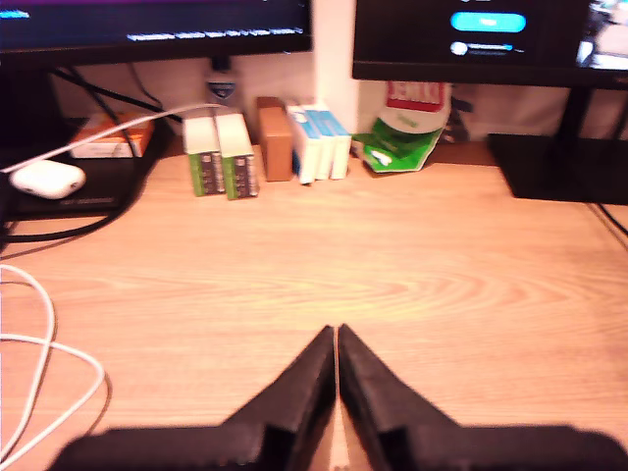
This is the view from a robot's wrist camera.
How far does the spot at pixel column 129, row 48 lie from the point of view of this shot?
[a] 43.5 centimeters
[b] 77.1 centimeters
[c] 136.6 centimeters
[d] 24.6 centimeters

a

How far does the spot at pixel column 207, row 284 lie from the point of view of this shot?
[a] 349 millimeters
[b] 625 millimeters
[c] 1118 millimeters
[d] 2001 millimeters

a

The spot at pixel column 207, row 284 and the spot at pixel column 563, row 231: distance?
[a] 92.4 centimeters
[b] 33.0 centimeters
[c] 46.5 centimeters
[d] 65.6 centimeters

b

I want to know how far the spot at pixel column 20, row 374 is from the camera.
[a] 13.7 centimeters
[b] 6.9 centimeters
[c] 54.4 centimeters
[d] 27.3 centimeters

d

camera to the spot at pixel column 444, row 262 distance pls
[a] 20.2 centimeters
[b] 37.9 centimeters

b

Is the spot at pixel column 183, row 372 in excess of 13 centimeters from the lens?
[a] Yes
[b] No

a

